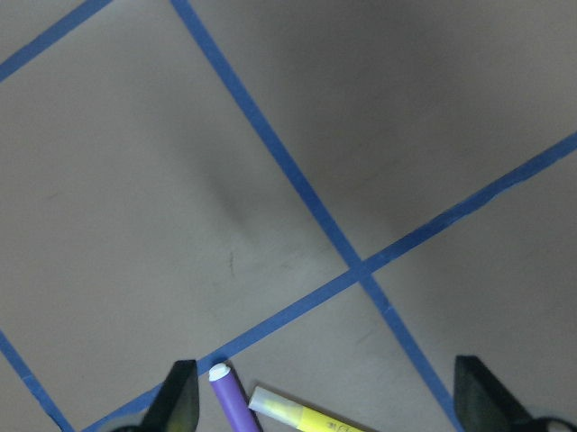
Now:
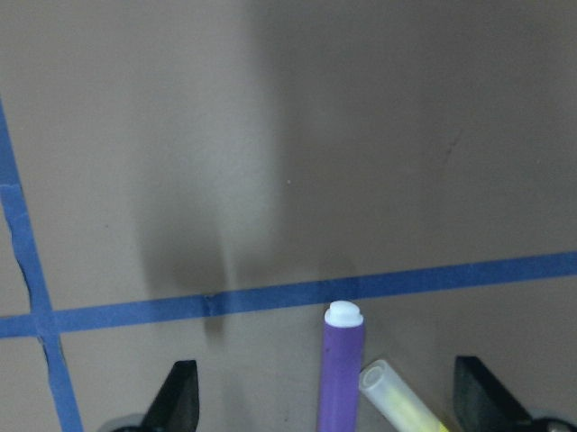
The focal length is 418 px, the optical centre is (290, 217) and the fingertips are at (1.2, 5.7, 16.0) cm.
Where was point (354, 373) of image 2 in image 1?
[240, 401]
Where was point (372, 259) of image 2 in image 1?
[223, 334]
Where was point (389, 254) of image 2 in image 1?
[229, 328]
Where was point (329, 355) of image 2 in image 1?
[218, 396]
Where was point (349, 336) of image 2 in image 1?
[225, 382]
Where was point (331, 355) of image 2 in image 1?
[219, 396]
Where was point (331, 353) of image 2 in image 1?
[219, 395]
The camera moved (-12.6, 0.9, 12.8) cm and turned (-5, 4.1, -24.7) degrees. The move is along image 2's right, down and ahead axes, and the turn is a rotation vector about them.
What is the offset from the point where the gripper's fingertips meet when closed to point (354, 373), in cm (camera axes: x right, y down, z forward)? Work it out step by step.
Same point in image 1: (240, 401)
Lens distortion: small
Corrected for the turn = (240, 401) rotated by (5, -4.1, 24.7) degrees = (148, 320)
Disparity in x = 148 - 354 = -206 px
Pixels from centre = 148 - 290 = -142 px
Depth = (focal length · move right - pixels from centre · move ahead) / disparity = (418 · (-12.6) - (-142) · 12.8) / (-206) = (-5266.8 - (-1817.6)) / (-206) = -3449.2 / (-206) = 16.7 cm
Right of the camera = (x - centre x) · depth / focal length = (354 - 290) · 16.7 / 418 = 2.6 cm
Down from the camera = (y - centre y) · depth / focal length = (373 - 217) · 16.7 / 418 = 6.2 cm
From the fingertips = (right, down, depth) - fingertips = (2.6, 6.2, 16.7) - (1.2, 5.7, 16.0) = (1.4, 0.5, 0.7) cm
Between the fingers? maybe
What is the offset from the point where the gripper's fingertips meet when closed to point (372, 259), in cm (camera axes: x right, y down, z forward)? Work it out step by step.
Same point in image 1: (223, 334)
Lens distortion: small
Corrected for the turn = (223, 334) rotated by (5, -4.1, 24.7) degrees = (159, 254)
Disparity in x = 159 - 372 = -213 px
Pixels from centre = 159 - 290 = -131 px
Depth = (focal length · move right - pixels from centre · move ahead) / disparity = (418 · (-12.6) - (-131) · 12.8) / (-213) = (-5266.8 - (-1676.8)) / (-213) = -3590 / (-213) = 16.9 cm
Right of the camera = (x - centre x) · depth / focal length = (372 - 290) · 16.9 / 418 = 3.3 cm
Down from the camera = (y - centre y) · depth / focal length = (259 - 217) · 16.9 / 418 = 1.7 cm
From the fingertips = (right, down, depth) - fingertips = (3.3, 1.7, 16.9) - (1.2, 5.7, 16.0) = (2.1, -4.0, 0.9) cm
Between the fingers? no
